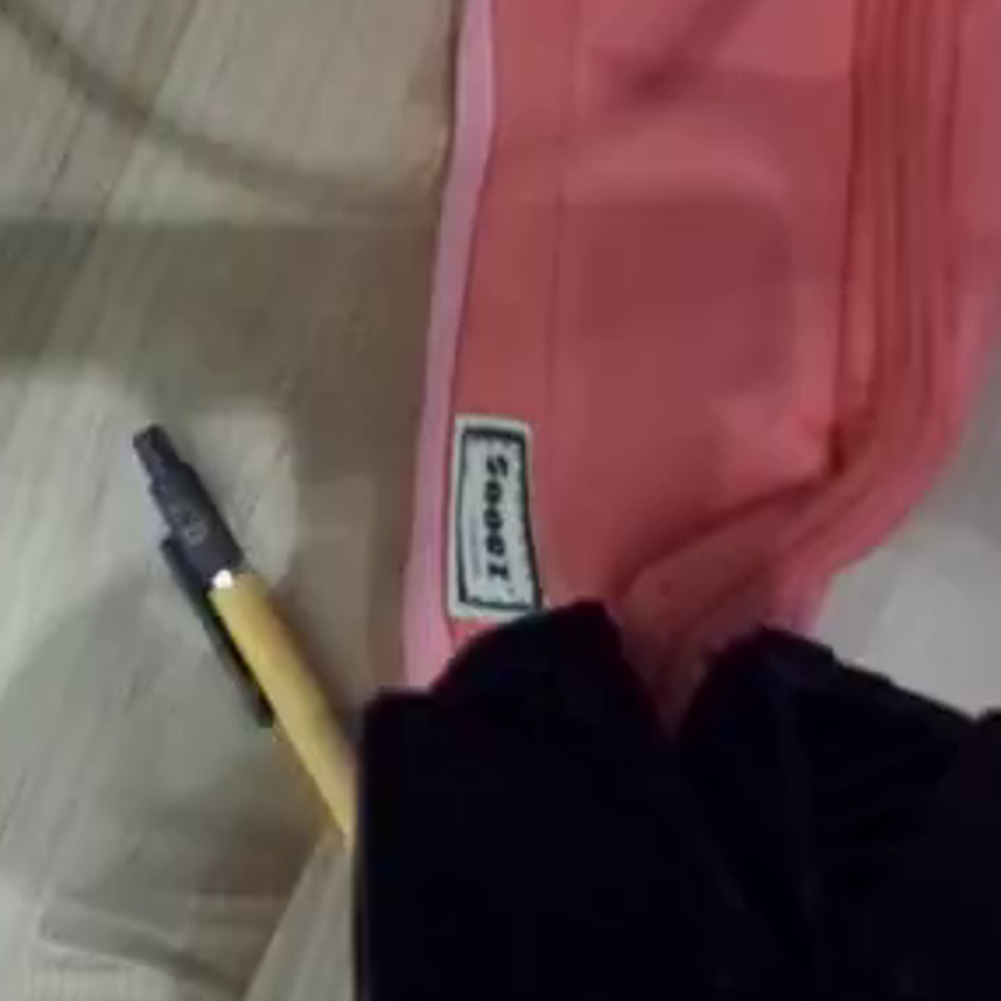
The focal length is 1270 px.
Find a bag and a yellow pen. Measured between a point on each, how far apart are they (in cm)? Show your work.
Bag: at (729, 222), depth ≈ 20.4 cm
Yellow pen: at (257, 642), depth ≈ 25.4 cm
Offset across the image ≈ 10.6 cm
Depth offset = 25.4 - 20.4 = 5.0 cm
Total distance = √(offset across the image² + depth offset²) = √(10.6² + 5.0²) = 11.7 cm
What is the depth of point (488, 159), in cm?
22.3
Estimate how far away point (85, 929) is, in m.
0.27
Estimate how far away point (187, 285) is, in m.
0.26
